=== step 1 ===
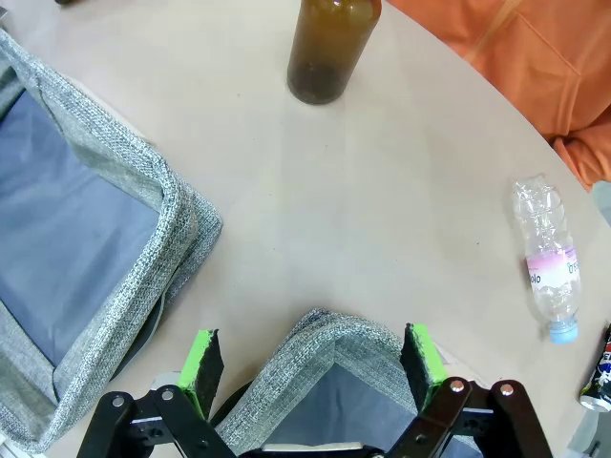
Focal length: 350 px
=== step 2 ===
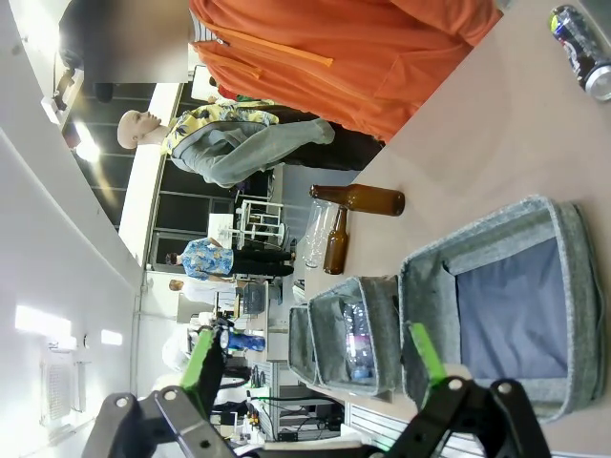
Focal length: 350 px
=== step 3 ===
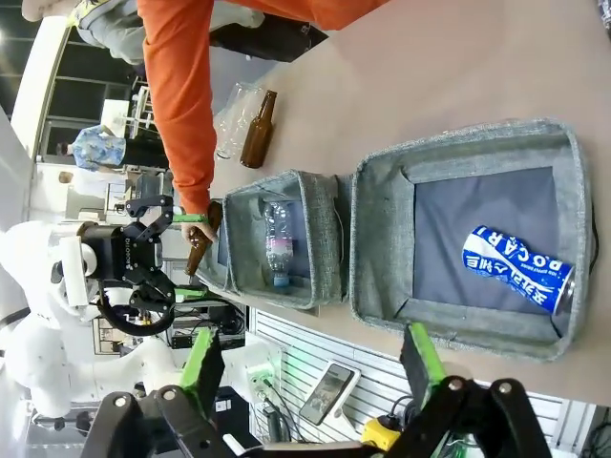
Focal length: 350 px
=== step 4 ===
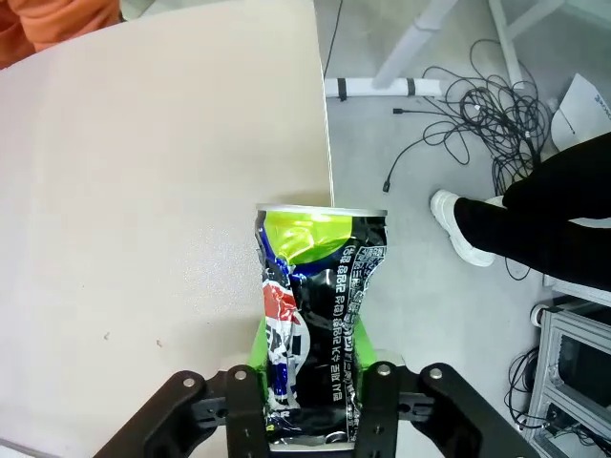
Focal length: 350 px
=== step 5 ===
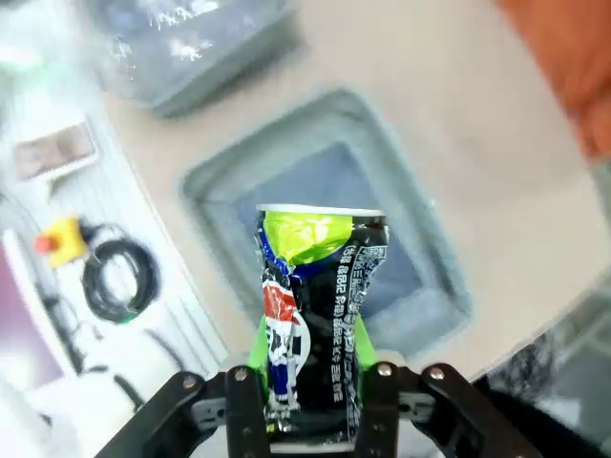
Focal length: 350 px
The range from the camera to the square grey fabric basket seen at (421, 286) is 40.2 centimeters.
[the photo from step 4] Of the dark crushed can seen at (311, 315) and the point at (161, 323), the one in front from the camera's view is the dark crushed can seen at (311, 315).
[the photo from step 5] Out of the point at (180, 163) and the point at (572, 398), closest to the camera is the point at (180, 163).
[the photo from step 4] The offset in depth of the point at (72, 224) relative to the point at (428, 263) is -87.2 centimeters.
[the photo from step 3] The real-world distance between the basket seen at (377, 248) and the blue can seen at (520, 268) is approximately 20.9 centimeters.
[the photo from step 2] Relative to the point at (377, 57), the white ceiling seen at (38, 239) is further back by 159.7 centimeters.
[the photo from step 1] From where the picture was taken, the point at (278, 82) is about 29.0 centimeters away.
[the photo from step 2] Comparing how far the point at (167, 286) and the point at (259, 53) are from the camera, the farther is the point at (167, 286).
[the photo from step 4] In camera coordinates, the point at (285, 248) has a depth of 11.0 centimeters.
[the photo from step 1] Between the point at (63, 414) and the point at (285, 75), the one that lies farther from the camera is the point at (285, 75).
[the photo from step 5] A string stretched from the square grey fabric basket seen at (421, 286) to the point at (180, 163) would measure 34.1 centimeters.
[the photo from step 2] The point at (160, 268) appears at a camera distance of 568.6 centimeters.
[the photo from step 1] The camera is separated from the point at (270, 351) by 25.5 centimeters.
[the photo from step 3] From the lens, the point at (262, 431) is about 103.8 centimeters away.
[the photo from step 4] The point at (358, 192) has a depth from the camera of 101.9 centimeters.
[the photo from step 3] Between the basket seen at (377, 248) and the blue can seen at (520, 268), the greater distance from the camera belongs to the basket.
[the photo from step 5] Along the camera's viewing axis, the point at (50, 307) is 55.3 centimeters out.
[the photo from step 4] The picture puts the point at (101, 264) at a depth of 16.6 centimeters.
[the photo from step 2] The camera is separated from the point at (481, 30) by 45.6 centimeters.
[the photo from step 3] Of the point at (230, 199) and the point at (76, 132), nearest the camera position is the point at (230, 199).
